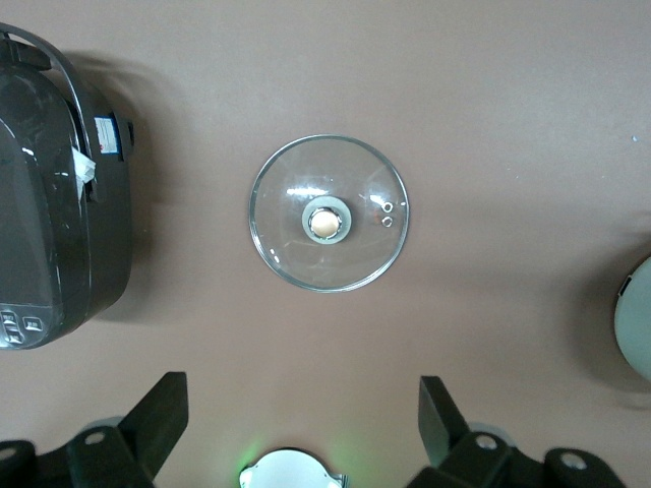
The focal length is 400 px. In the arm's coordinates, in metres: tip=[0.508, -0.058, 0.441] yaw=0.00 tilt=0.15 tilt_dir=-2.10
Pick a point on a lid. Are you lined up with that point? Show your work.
Lid: at (328, 212)
Spot straight below the gripper: (343, 230)
Error right in the picture: about -0.020 m
Error up in the picture: about 0.026 m
Picture right, in the arm's axes = (cos(yaw), sin(yaw)) = (cos(0.00), sin(0.00)) = (1.000, 0.000)
Picture up, in the arm's axes = (-sin(yaw), cos(yaw)) = (0.000, 1.000)
Move = error right * picture right + error up * picture up = -0.020 * (1.000, 0.000) + 0.026 * (0.000, 1.000) = (-0.020, 0.026) m
Goal = tip + move = (0.508, -0.058) + (-0.020, 0.026) = (0.488, -0.032) m
Distance to move = sqrt((-0.020)^2 + 0.026^2) = 0.033 m
Lined up (within 0.02 m)? 0.033 >= 0.02, so no
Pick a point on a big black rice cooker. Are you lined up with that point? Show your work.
Big black rice cooker: at (51, 225)
Spot straight below the gripper: (343, 230)
Error right in the picture: about -0.315 m
Error up in the picture: about 0.034 m
Picture right, in the arm's axes = (cos(yaw), sin(yaw)) = (cos(0.00), sin(0.00)) = (1.000, 0.000)
Picture up, in the arm's axes = (-sin(yaw), cos(yaw)) = (0.000, 1.000)
Move = error right * picture right + error up * picture up = -0.315 * (1.000, 0.000) + 0.034 * (0.000, 1.000) = (-0.315, 0.034) m
Goal = tip + move = (0.508, -0.058) + (-0.315, 0.034) = (0.193, -0.024) m
Distance to move = sqrt((-0.315)^2 + 0.034^2) = 0.317 m
Lined up (within 0.02 m)? 0.317 >= 0.02, so no
